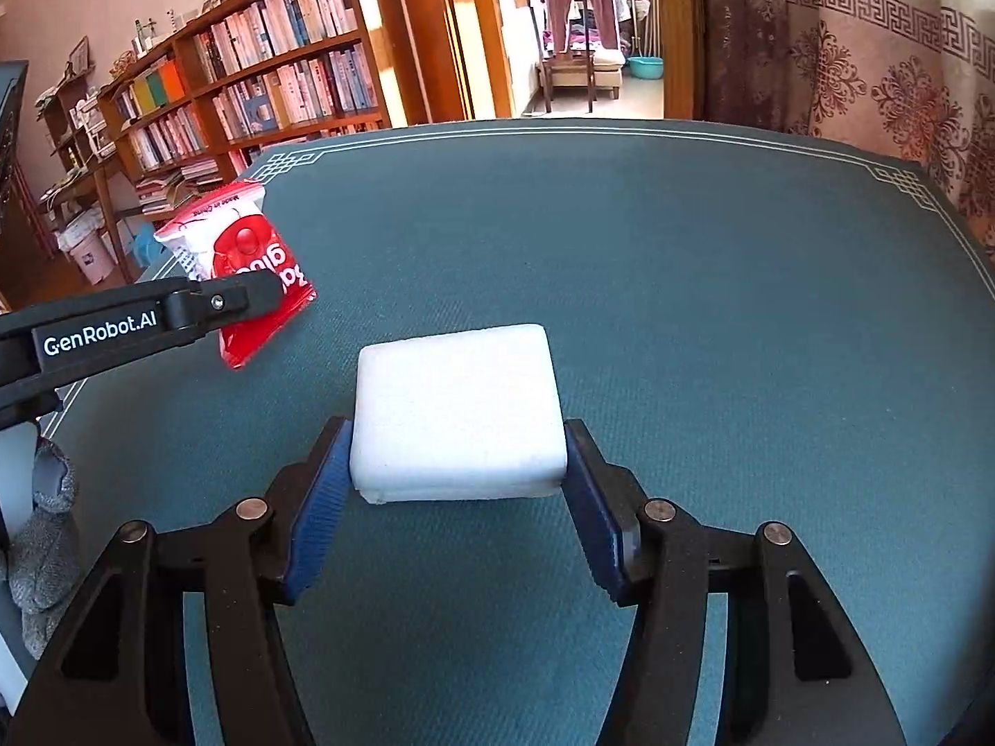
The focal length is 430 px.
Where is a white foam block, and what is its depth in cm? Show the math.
Position in the image: (458, 415)
Opposite edges: (354, 420), (559, 408)
Apparent span = sqrt((559 - 354)^2 + (420 - 408)^2) = 205 px
Actual span ≈ 5.6 cm
Distance = focal length * actual span / apparent span = 430 * 5.6 / 205 = 11.7 cm
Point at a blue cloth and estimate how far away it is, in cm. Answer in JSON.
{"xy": [774, 324], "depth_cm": 16.4}
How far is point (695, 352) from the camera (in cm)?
16.6
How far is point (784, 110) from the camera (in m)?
0.531
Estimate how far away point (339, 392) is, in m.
0.191
